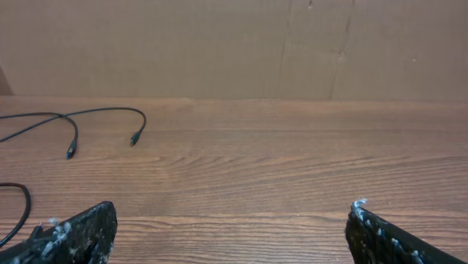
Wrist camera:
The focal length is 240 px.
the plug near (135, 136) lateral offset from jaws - Left 0.18m
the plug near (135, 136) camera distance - 0.43m
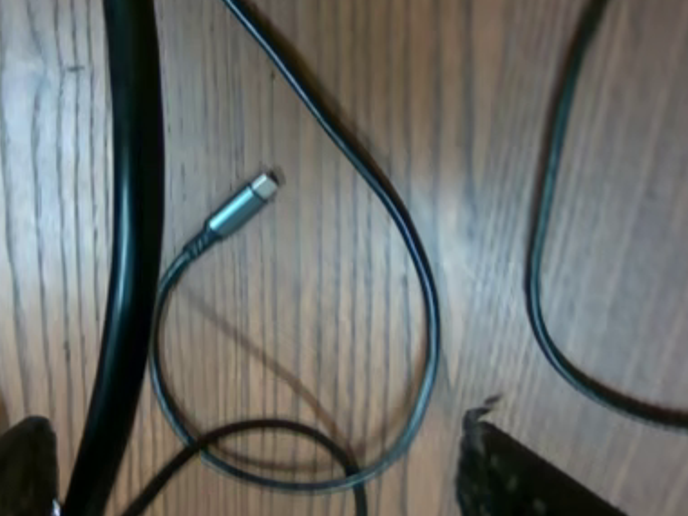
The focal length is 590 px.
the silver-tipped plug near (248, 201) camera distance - 0.21m
